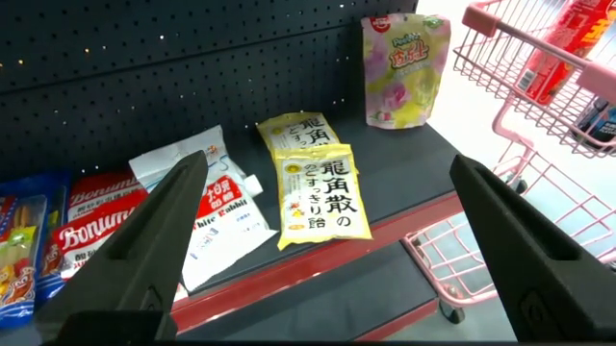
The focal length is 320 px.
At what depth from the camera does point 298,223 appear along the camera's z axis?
1.484ft

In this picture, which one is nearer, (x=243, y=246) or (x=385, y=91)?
(x=243, y=246)

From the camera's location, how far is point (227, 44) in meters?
0.510

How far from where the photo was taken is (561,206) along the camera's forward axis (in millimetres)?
1234

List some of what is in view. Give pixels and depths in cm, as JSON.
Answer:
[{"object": "pale green pouch", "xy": [404, 71], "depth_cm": 58.0}, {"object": "black pegboard back panel", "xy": [173, 66], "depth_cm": 49.7}, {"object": "white candy bag", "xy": [217, 208], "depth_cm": 45.4}]

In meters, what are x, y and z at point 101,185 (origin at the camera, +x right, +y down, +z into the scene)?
(-0.343, 0.012, 0.519)

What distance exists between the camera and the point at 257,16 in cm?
50.2

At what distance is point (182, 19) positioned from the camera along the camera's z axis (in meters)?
0.461

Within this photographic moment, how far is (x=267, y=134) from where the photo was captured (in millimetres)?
603

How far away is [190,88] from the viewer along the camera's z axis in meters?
0.531

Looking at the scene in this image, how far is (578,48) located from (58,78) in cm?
76.2

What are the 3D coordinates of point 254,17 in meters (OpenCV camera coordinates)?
(-0.085, -0.258, 0.501)

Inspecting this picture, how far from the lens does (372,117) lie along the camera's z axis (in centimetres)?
63.5

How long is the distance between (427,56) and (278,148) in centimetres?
32.8

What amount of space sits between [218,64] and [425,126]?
421mm

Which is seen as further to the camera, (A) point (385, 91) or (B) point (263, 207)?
(A) point (385, 91)

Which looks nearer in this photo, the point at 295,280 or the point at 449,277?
the point at 295,280

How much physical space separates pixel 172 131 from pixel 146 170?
0.396 feet
